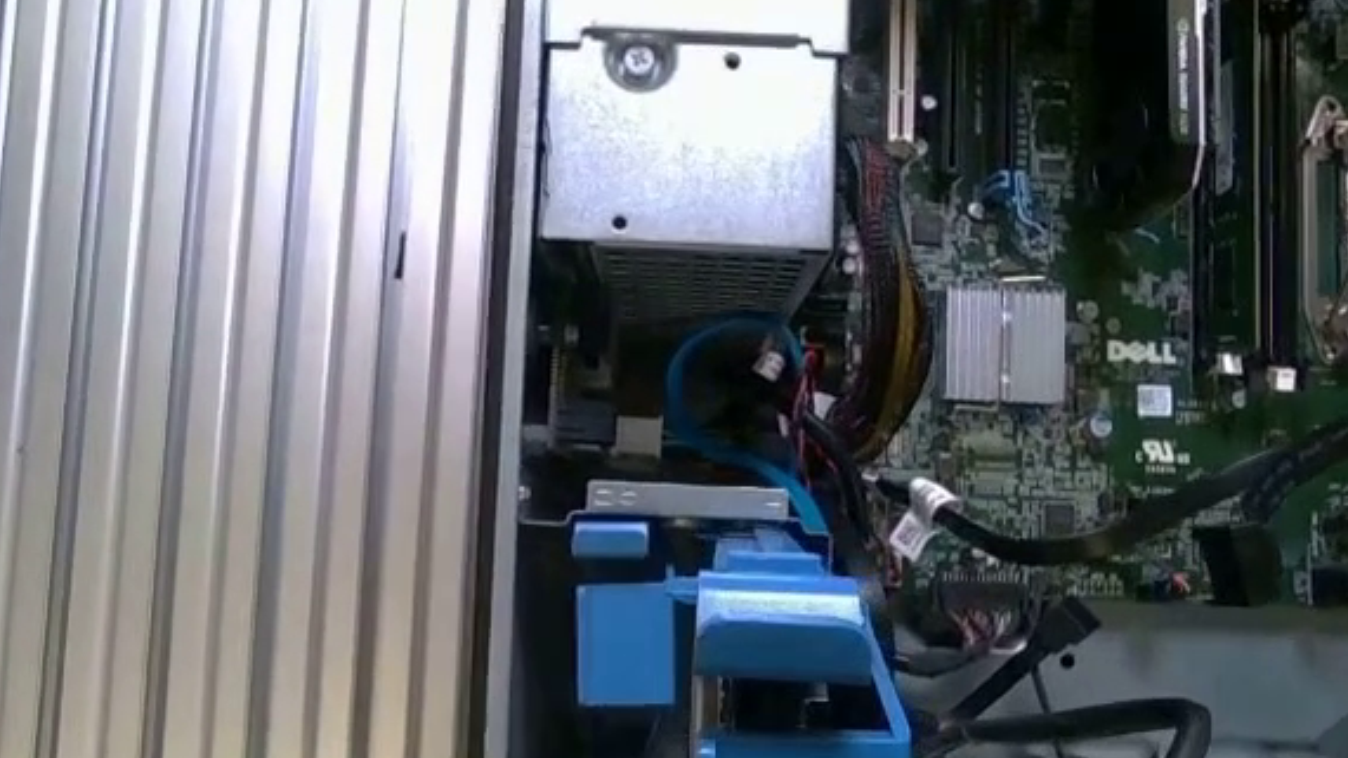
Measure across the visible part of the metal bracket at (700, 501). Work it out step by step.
Actual span ≈ 4.4 cm
Endpoints: (586, 497), (787, 505)
Apparent span = √((787 - 586)² + (505 - 497)²) = 201 px
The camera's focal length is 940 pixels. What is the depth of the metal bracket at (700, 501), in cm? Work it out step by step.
Distance = focal length × actual span / apparent span = 940 × 4.4 / 201 = 20.6 cm
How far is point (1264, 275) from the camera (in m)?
0.33
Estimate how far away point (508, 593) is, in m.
0.19
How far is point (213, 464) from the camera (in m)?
0.35
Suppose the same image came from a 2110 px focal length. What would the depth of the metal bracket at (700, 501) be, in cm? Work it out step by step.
Distance = focal length × actual span / apparent span = 2110 × 4.4 / 201 = 46.2 cm
